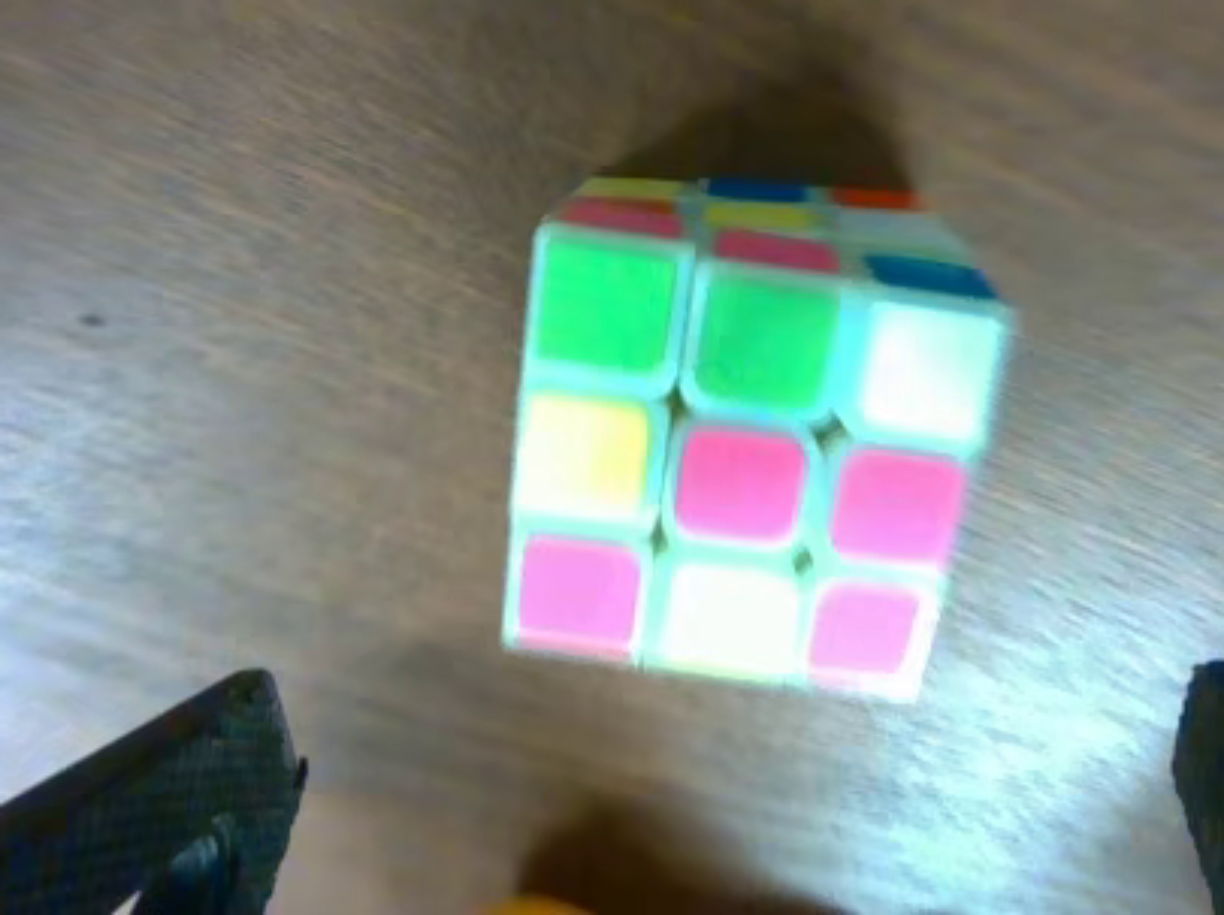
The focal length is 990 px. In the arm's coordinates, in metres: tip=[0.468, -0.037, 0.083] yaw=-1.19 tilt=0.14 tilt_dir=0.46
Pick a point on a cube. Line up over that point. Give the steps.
Cube: at (766, 339)
Going straight down, the gripper lands at: (743, 558)
Offset right in the image ≈ 0.003 m
Offset up in the image ≈ 0.029 m
Image right, in the arm's axes = (cos(yaw), sin(yaw)) = (cos(-1.19), sin(-1.19)) = (0.372, -0.928)
Image up, in the arm's axes = (-sin(yaw), cos(yaw)) = (0.928, 0.372)
Move = offset right * image right + offset up * image up = 0.003 * (0.372, -0.928) + 0.029 * (0.928, 0.372) = (0.028, 0.008) m
New position = tip + move = (0.468, -0.037) + (0.028, 0.008) = (0.496, -0.029) m
Length of the move = sqrt(0.028^2 + 0.008^2) = 0.029 m
Lined up already (within 0.02 m)? 0.029 >= 0.02, so no
